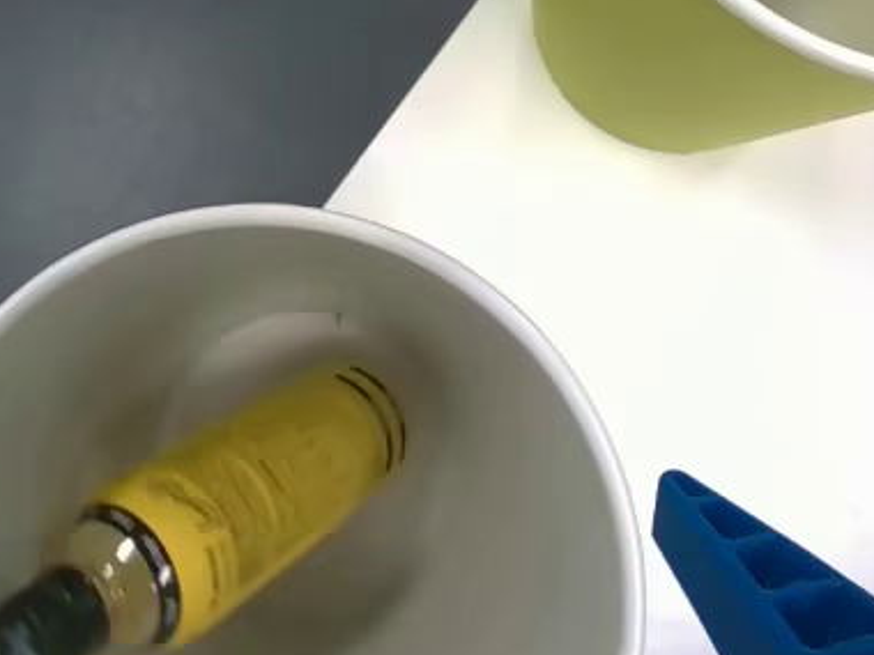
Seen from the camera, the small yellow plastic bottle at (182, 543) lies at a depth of 31.3 centimetres.
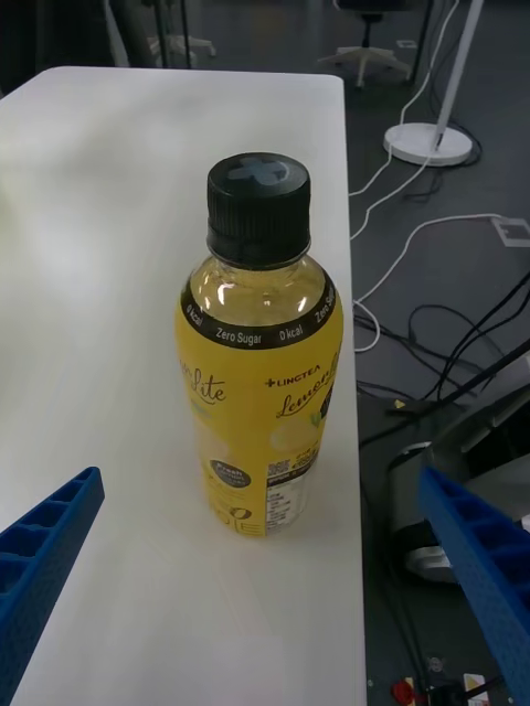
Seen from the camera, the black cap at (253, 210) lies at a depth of 11.3 centimetres.
